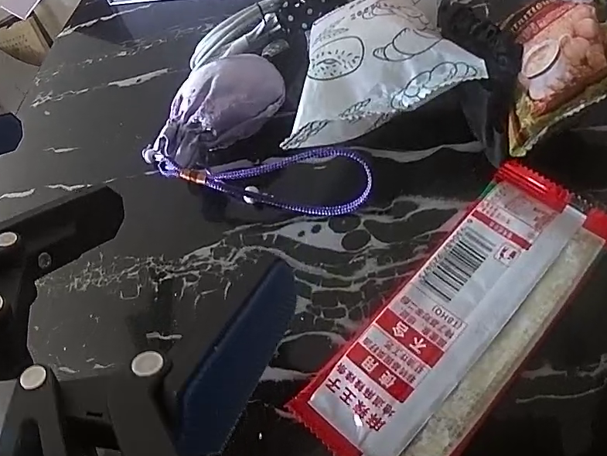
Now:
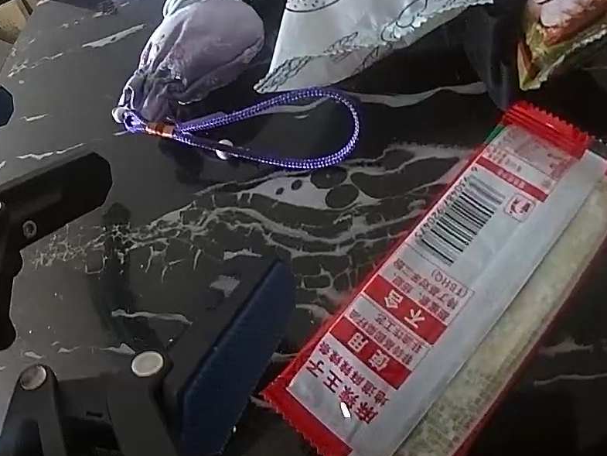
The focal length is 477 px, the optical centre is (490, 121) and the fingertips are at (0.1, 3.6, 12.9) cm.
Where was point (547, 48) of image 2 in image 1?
[533, 119]
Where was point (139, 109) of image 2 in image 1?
[173, 156]
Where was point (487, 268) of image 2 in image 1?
[479, 305]
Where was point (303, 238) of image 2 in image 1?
[322, 275]
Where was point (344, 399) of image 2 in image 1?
[357, 411]
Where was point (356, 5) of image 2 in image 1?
[369, 76]
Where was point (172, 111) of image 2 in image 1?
[201, 158]
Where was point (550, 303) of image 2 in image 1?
[530, 334]
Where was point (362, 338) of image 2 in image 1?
[373, 361]
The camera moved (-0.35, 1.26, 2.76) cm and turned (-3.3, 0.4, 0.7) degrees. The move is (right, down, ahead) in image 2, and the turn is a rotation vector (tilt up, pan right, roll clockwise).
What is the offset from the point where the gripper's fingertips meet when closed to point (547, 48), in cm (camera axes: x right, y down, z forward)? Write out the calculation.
In image 1: (533, 119)
Lens distortion: small
Corrected for the turn = (533, 119) rotated by (3.3, -0.4, -0.7) degrees = (530, 91)
Parallax in y = 91 − 48 = 43 px
Pixels from centre = 91 − 121 = -30 px
Depth = (focal length × move down − pixels from centre × move ahead) ÷ parallax = (477 × 1.26 − (-30) × 2.76) ÷ 43 = (601.02 − (-82.8)) ÷ 43 = 683.82 ÷ 43 = 15.9 cm
Right of the camera = (x − centre x) × depth ÷ focal length = (547 − 490) × 15.9 ÷ 477 = 1.9 cm
Down from the camera = (y − centre y) × depth ÷ focal length = (48 − 121) × 15.9 ÷ 477 = -2.4 cm
From the fingertips = (right, down, depth) − fingertips = (1.9, -2.4, 15.9) − (0.1, 3.6, 12.9) = (1.8, -6.0, 3.0) cm
Would closing now pinch that exact spot? no
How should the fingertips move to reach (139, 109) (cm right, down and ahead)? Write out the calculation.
In image 1: (173, 156)
Lens distortion: too large to triangulate
Depth by eye ≈ 16.0 cm
Right of the camera ≈ -14.7 cm
Down from the camera ≈ -0.5 cm
From the fingertips = (right, down, depth) − fingertips = (-14.7, -0.5, 16.0) − (0.1, 3.6, 12.9) = (-14.8, -4.1, 3.1) cm
Would closing now pinch that exact spot? no
